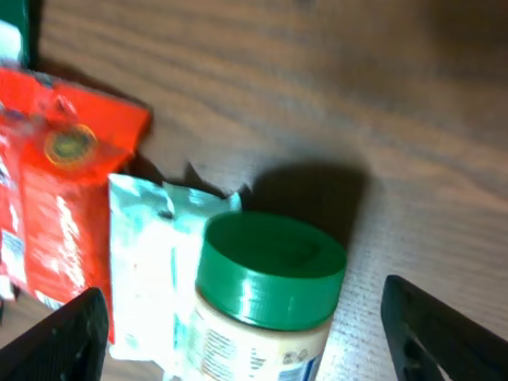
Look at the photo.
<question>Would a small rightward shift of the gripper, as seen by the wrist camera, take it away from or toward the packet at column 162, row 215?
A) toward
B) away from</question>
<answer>B) away from</answer>
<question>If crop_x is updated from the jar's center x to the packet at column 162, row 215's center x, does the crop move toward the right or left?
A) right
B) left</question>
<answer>B) left</answer>
